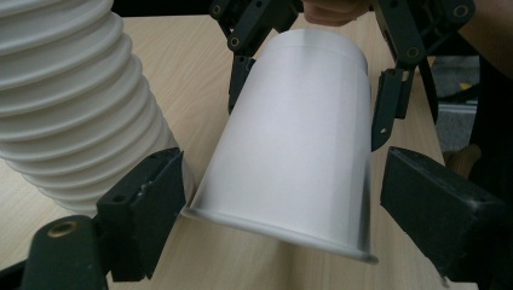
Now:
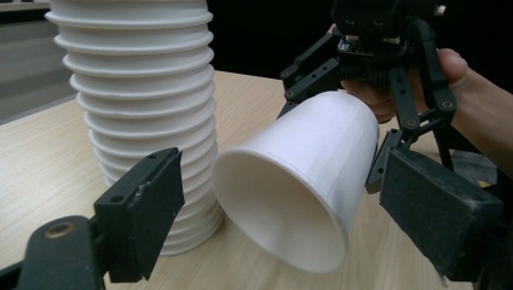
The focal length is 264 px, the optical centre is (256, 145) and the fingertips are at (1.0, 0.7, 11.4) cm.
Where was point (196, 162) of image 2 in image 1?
[142, 137]
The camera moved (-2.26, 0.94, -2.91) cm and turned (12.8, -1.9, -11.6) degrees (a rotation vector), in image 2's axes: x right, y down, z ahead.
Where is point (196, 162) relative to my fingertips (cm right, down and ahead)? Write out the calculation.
Match in image 1: (142, 137)
Lens distortion: small
With the camera's turn undone = (142, 137) rotated by (-12.8, 1.9, 11.6) degrees = (149, 174)
Parallax in x = 149 - 196 = -47 px
Pixels from centre = 149 - 256 = -107 px
Depth = (focal length * move right - pixels from centre * move ahead) / parallax = (264 * (-2.26) - (-107) * (-2.91)) / (-47) = (-596.64 - 311.37) / (-47) = -908.01 / (-47) = 19.3 cm
Right of the camera = (x - centre x) * depth / focal length = (196 - 256) * 19.3 / 264 = -4.4 cm
Down from the camera = (y - centre y) * depth / focal length = (162 - 145) * 19.3 / 264 = 1.2 cm
Offset = (right, down, depth) - fingertips = (-4.4, 1.2, 19.3) - (1.0, 0.7, 11.4) = (-5.4, 0.5, 7.9) cm
Between the fingers? no
